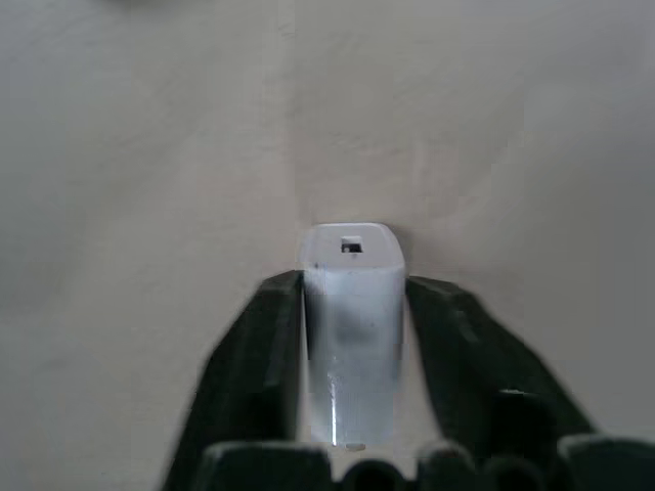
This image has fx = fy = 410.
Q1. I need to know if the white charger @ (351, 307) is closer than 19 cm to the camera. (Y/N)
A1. Y

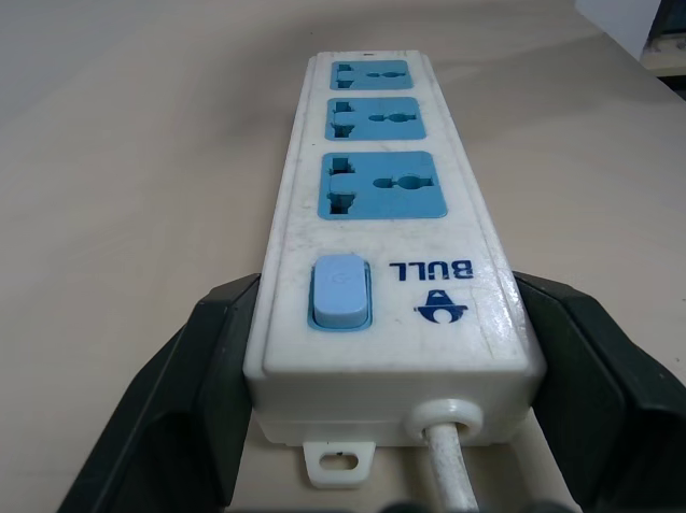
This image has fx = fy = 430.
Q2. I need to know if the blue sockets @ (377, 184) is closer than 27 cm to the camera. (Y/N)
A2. Y

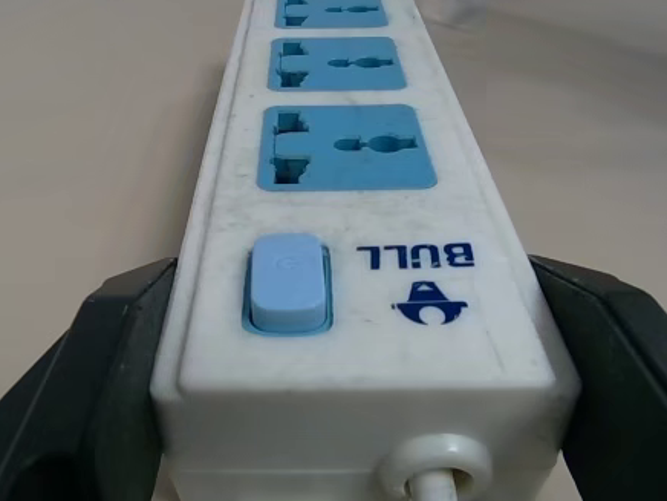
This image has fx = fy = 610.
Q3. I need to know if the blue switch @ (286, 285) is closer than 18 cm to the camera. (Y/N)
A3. Y

